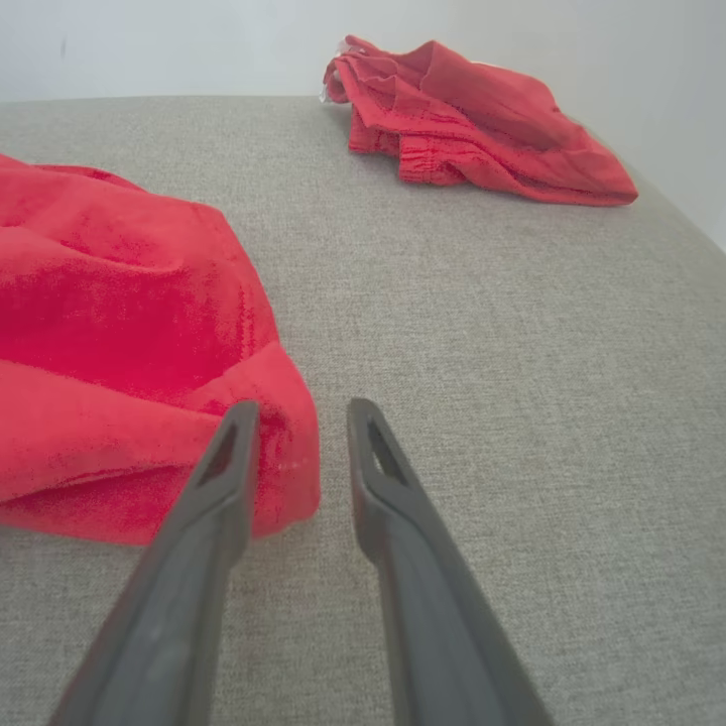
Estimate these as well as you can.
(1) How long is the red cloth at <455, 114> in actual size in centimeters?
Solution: It's about 16.6 centimetres long.
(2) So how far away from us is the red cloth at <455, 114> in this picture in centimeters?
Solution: About 26.4 centimetres from the camera.
